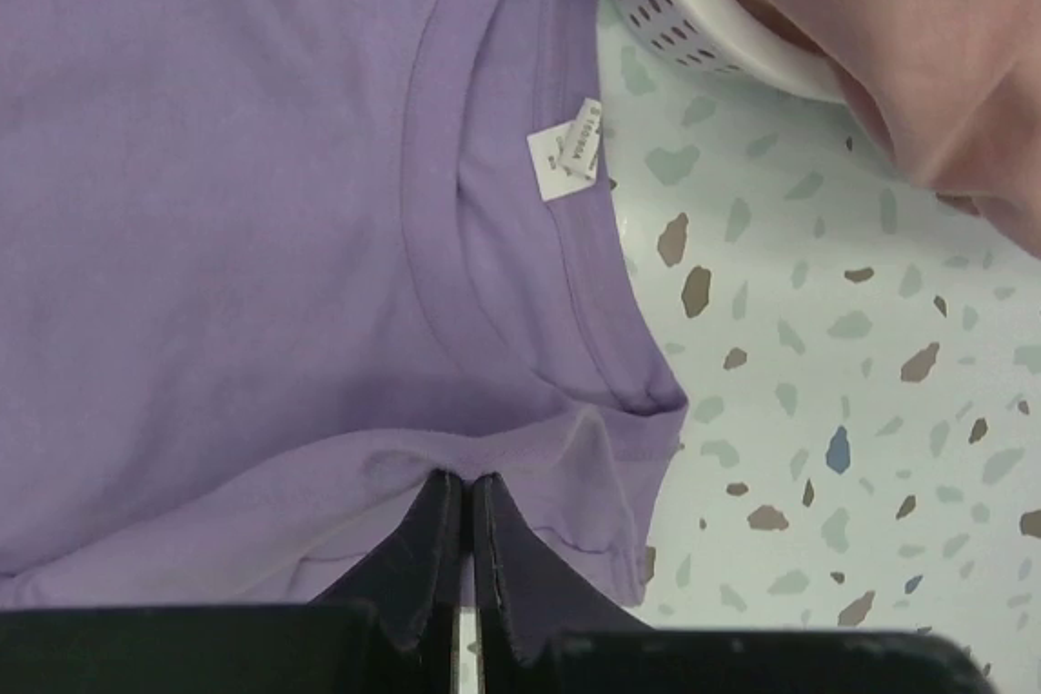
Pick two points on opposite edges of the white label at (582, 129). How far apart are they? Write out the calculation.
Physical span ~ 2.5 cm
Edge pixels: (577, 171), (586, 101)
Apparent span = sqrt((586 - 577)**2 + (171 - 101)**2) = 71 px
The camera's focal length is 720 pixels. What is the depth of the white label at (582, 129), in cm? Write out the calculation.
Distance = focal length * physical span / apparent span = 720 * 2.5 / 71 = 25.4 cm
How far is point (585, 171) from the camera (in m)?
0.266
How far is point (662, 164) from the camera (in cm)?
27.5
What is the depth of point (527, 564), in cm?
9.3
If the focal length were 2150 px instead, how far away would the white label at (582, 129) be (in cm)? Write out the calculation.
Distance = focal length * physical span / apparent span = 2150 * 2.5 / 71 = 75.7 cm
